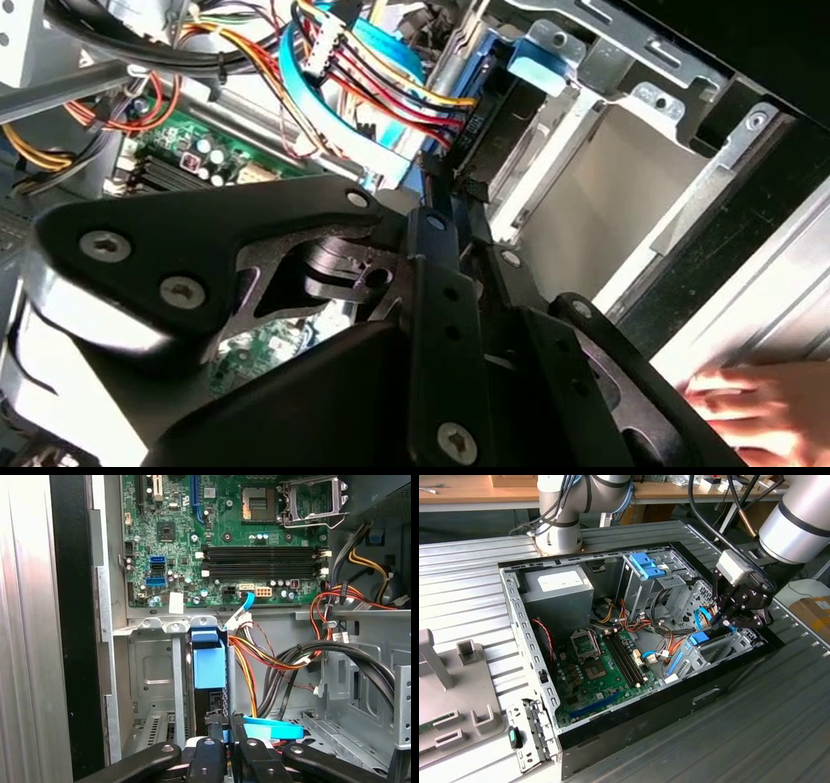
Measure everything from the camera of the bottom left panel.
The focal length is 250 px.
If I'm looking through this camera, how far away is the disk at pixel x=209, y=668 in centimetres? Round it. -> 17 centimeters
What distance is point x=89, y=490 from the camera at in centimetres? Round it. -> 14 centimeters
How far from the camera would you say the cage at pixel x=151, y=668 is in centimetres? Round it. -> 32 centimeters
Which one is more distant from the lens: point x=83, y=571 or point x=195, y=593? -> Point x=195, y=593
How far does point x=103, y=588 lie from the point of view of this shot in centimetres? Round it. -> 15 centimeters
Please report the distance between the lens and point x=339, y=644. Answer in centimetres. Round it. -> 25 centimeters
